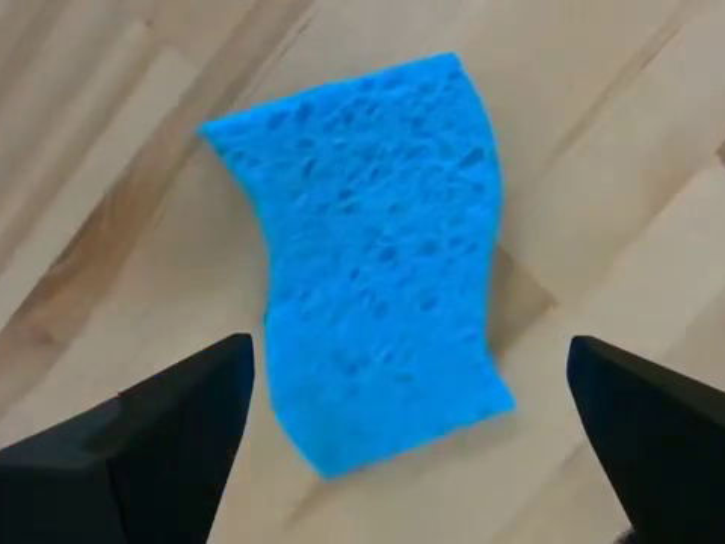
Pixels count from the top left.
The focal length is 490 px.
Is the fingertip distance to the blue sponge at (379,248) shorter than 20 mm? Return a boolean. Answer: False
